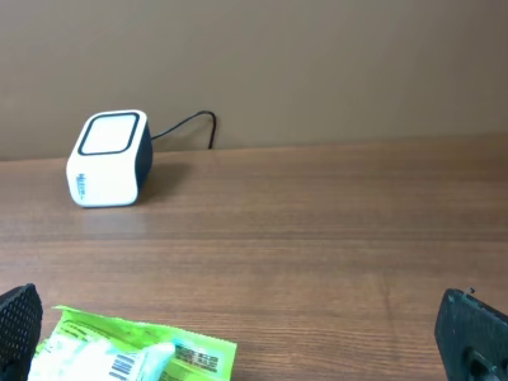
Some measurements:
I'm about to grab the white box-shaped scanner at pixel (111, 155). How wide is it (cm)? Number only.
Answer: 10.4
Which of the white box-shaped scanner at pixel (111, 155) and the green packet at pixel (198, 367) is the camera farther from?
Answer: white box-shaped scanner
